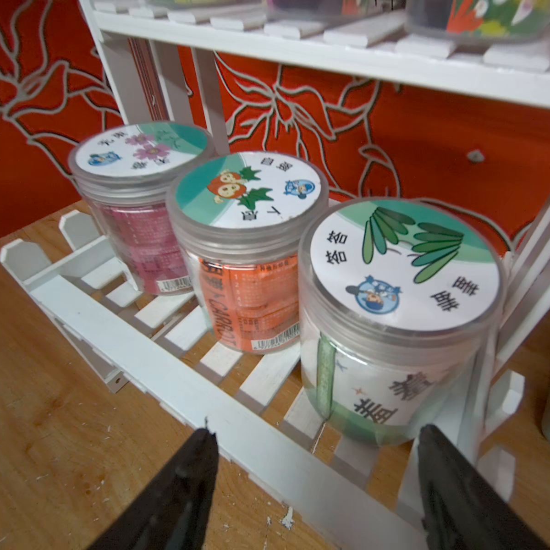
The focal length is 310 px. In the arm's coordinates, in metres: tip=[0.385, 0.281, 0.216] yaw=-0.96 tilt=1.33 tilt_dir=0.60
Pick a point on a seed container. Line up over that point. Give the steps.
Seed container: pixel (398, 285)
Where the gripper would land: (314, 501)
Error right in the image ≈ 0.030 m
Error up in the image ≈ 0.044 m
Image right, in the arm's axes = (cos(yaw), sin(yaw)) = (cos(-0.96), sin(-0.96)) = (0.574, -0.819)
Image up, in the arm's axes = (-sin(yaw), cos(yaw)) = (0.819, 0.574)
Move = error right * image right + error up * image up = 0.030 * (0.574, -0.819) + 0.044 * (0.819, 0.574) = (0.053, 0.001) m
New position = tip + move = (0.385, 0.281) + (0.053, 0.001) = (0.438, 0.282) m
Distance to move = sqrt(0.053^2 + 0.001^2) = 0.053 m
Already lined up (within 0.02 m)? 0.053 >= 0.02, so no
